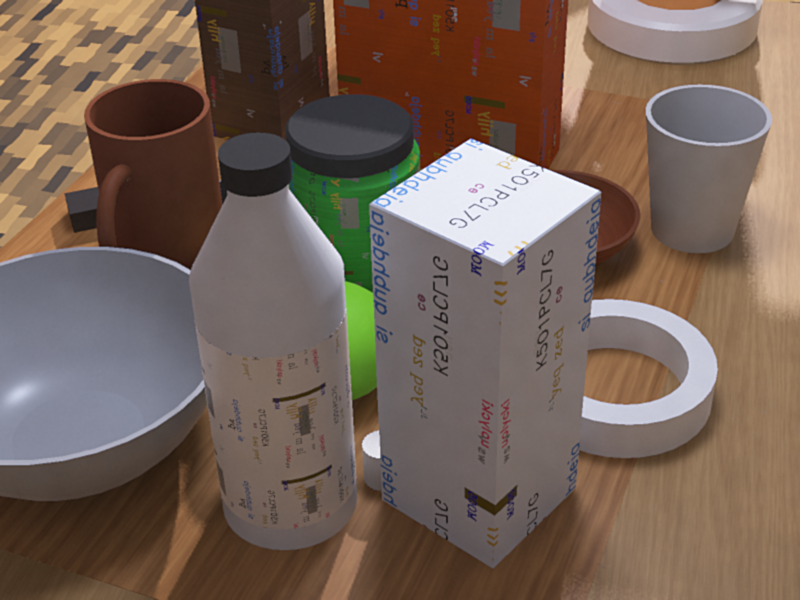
Query: Please verify whether the lens is less than 720 mm from the spot at pixel <425, 161>. Reply YES or NO.
Result: NO
Query: Does the bottle near <274, 355> appear closer to the camera than the bowl near <93, 369> in this picture? Reply YES or NO.
Result: YES
Query: Can you tell how far the mug near <154, 170> is from the camera in mm?
Result: Approximately 742 mm.
Query: Measure how far the cup near <701, 171> and the mug near <154, 170> are from each other. Use mm.
Result: Roughly 325 mm in a straight line.
Query: Looking at this photo, is the spot at pixel <563, 272> or the cup near <701, 171> farther from where the picture was taken?
Result: The cup near <701, 171> is deeper.
Query: Estimate the camera's range to the spot at pixel <638, 502>. Use mm.
Result: 655 mm from the camera.
